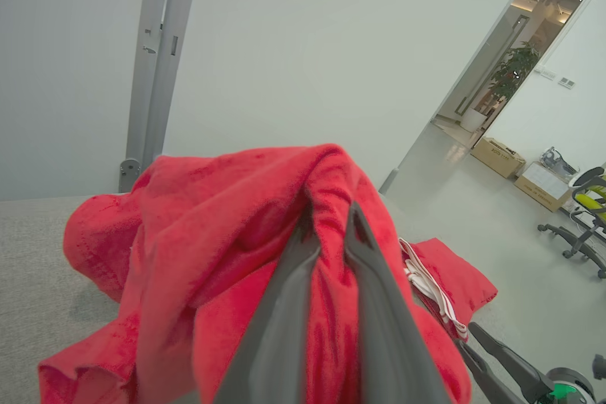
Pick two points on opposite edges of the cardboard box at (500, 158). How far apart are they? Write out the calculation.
Physical size ≈ 52.2 cm
Endpoints: (478, 143), (517, 170)
Apparent size = √((517 - 478)² + (170 - 143)²) = 47 px
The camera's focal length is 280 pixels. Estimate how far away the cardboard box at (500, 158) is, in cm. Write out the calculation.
Distance from the camera = focal length × physical size / apparent size = 280 × 52.2 / 47 = 311.0 cm
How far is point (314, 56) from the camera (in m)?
0.647
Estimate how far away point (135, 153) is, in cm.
58.9
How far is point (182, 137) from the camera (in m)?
0.630
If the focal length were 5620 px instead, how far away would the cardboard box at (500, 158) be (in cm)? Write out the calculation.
Distance from the camera = focal length × physical size / apparent size = 5620 × 52.2 / 47 = 6241.8 cm
